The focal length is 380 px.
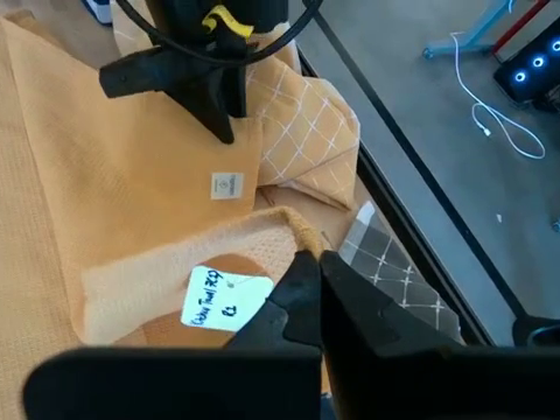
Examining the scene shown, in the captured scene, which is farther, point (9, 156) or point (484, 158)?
point (484, 158)

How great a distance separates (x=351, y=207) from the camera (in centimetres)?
46.3

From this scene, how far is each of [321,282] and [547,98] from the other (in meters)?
3.220

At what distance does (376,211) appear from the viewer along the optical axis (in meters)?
0.481

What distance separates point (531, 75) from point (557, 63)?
0.449 feet

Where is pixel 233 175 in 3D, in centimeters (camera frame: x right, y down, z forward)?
(-4.4, -3.3, 36.3)

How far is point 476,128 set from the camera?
6.892 feet

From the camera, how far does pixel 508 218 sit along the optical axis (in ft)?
6.000

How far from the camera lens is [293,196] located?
0.447 metres

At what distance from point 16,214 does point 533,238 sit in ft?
6.918

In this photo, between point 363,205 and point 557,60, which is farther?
point 557,60

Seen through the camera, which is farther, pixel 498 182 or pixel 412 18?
pixel 412 18

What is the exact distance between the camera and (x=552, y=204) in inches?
80.16

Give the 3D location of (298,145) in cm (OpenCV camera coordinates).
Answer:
(1.9, -6.8, 40.2)

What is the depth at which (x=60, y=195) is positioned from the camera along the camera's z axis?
34.1 centimetres

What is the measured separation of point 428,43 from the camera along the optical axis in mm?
2328

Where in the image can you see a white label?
(228, 298)

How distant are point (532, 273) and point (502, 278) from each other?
21.5 cm
